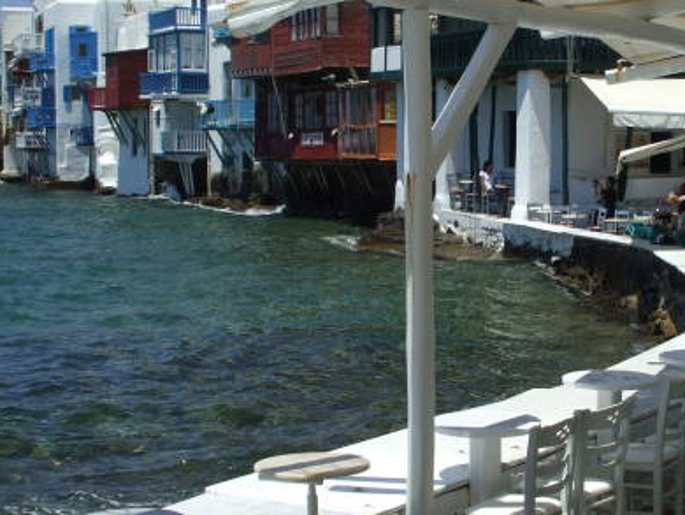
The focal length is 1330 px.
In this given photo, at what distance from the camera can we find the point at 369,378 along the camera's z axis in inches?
720

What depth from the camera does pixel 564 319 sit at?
930 inches

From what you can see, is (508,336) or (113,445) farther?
(508,336)

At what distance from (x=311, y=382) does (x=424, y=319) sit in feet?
39.4

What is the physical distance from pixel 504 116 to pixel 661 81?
48.1ft

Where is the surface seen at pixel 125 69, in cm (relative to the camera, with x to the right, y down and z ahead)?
(-1079, -943, 6848)

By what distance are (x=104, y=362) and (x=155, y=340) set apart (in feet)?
8.20

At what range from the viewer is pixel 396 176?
4591cm

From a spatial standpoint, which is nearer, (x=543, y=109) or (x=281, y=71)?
(x=543, y=109)

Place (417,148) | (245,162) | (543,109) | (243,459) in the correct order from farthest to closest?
(245,162) → (543,109) → (243,459) → (417,148)

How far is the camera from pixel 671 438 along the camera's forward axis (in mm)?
7735

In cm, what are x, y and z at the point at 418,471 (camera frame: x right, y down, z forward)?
(37, 102, 636)

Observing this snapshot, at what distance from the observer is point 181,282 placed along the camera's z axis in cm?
3345

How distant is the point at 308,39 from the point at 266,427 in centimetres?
3245

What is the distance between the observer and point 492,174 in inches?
1500

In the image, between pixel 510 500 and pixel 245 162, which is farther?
pixel 245 162

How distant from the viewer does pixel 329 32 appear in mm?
44741

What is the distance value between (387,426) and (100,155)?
63.3 metres

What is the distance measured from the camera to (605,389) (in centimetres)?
848

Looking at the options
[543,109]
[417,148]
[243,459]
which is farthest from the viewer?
[543,109]

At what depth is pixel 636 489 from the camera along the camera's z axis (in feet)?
26.5

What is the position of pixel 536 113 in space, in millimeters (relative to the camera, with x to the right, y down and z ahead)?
(5051, -3759, 34473)

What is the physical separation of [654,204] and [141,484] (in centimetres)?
2527
